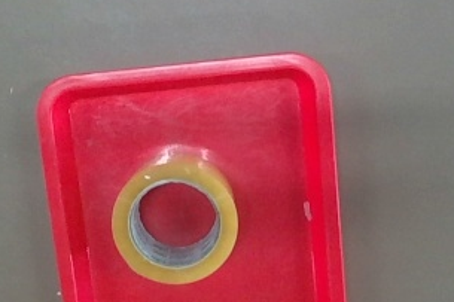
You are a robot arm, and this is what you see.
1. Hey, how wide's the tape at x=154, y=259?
11.4cm
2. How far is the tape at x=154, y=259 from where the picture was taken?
52.5cm
